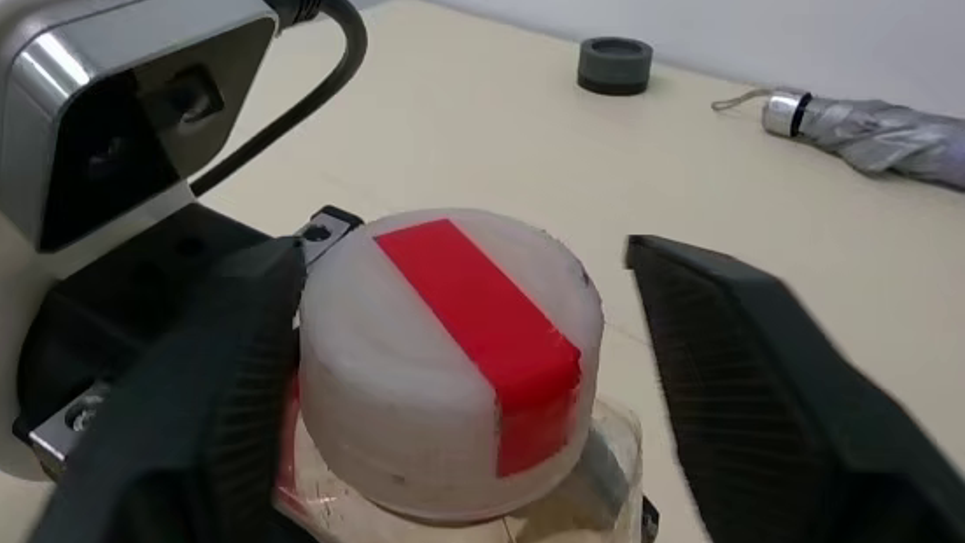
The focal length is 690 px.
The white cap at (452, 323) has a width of 37 millimetres.
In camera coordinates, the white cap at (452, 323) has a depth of 87 millimetres.
